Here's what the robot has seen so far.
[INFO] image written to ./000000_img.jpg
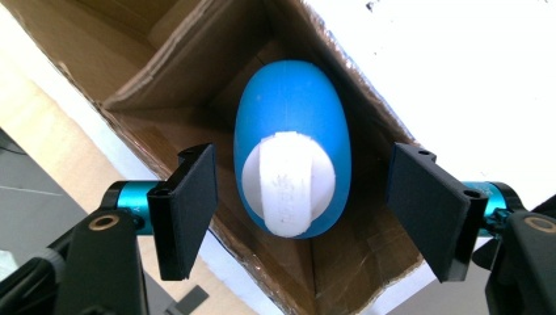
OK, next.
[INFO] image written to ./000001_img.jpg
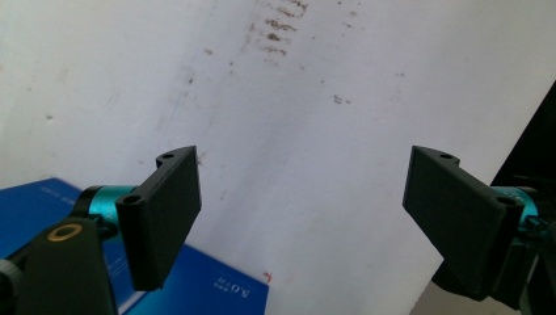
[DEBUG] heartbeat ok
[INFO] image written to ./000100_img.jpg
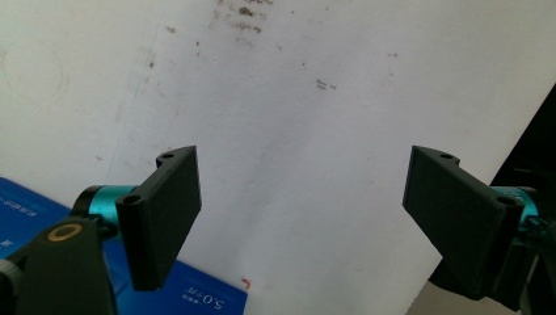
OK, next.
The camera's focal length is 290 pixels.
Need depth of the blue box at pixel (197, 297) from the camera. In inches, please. around 9.1 inches
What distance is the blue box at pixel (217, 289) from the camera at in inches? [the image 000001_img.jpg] around 9.8 inches
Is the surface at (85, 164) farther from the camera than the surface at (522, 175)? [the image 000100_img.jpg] nope
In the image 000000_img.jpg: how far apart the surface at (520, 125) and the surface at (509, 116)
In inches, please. around 0.6 inches
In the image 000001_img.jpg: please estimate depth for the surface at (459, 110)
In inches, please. around 10.0 inches
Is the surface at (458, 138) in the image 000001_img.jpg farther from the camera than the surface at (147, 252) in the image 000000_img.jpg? nope
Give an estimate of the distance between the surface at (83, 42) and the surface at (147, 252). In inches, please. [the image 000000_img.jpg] around 9.8 inches
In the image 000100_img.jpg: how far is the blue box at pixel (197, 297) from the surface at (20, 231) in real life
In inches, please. around 5.6 inches
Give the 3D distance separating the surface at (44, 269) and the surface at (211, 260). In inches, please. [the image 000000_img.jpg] around 11.2 inches
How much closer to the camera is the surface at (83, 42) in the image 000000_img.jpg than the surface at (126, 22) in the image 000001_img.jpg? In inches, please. 4.0 inches
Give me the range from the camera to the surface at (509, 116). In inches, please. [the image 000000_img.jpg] around 10.6 inches
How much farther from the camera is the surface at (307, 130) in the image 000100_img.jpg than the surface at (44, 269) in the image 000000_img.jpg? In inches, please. 6.7 inches
